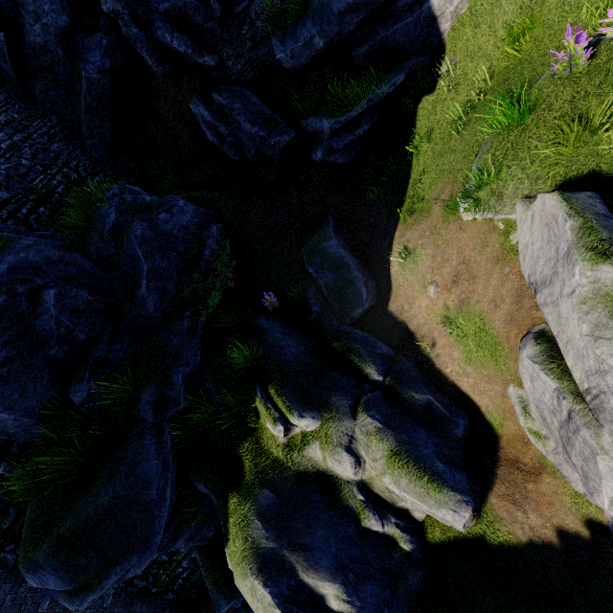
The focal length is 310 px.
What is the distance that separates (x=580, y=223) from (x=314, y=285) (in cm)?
617

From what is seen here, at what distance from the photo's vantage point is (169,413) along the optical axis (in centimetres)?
650

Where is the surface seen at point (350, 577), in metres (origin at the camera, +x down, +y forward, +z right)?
(4.43, 5.02, 0.71)

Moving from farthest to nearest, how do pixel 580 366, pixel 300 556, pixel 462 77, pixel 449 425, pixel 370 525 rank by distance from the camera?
pixel 462 77
pixel 449 425
pixel 370 525
pixel 300 556
pixel 580 366

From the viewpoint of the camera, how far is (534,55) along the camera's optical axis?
223 inches

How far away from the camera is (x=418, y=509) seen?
18.4ft

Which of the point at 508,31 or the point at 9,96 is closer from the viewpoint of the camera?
the point at 508,31

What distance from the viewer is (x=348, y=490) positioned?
565 cm

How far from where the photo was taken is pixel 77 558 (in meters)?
5.42

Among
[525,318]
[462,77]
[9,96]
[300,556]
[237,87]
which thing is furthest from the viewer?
[9,96]

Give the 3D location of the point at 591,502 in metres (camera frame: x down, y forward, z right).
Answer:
(2.70, 4.23, 3.93)

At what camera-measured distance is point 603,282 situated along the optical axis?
3.01m

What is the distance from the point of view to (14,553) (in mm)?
7371

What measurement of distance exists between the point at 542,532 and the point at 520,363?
263 centimetres

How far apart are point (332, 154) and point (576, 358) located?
849 cm

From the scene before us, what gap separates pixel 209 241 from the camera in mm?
9062

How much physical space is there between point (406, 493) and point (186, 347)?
556 centimetres

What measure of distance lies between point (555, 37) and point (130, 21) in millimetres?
12518

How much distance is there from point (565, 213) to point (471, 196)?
213cm

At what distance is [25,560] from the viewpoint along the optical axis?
5586 millimetres

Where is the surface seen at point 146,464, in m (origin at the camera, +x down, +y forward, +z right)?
(3.05, 5.93, -3.11)

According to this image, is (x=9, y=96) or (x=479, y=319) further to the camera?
(x=9, y=96)

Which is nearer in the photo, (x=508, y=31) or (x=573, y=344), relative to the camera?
(x=573, y=344)
